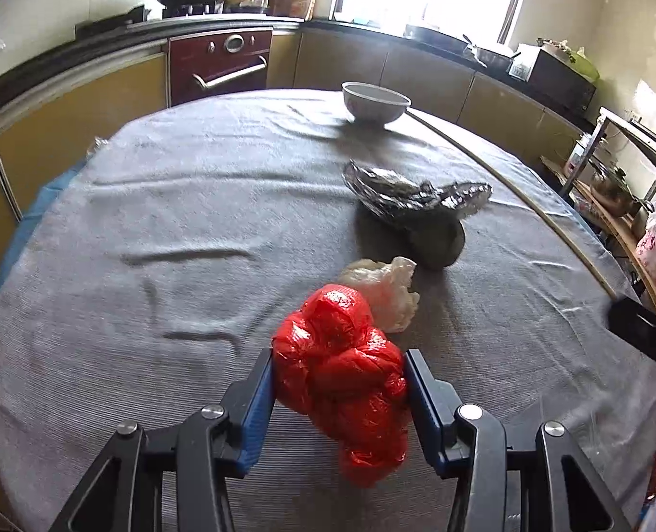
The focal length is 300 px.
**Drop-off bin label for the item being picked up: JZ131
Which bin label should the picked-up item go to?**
Bin JZ131

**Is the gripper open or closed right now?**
The gripper is open, with its two fingers spread apart around an object.

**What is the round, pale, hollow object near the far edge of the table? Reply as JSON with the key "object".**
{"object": "bowl"}

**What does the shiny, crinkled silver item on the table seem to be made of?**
It seems to be made of metal foil.

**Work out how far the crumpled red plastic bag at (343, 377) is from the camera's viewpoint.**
~9.9 centimetres

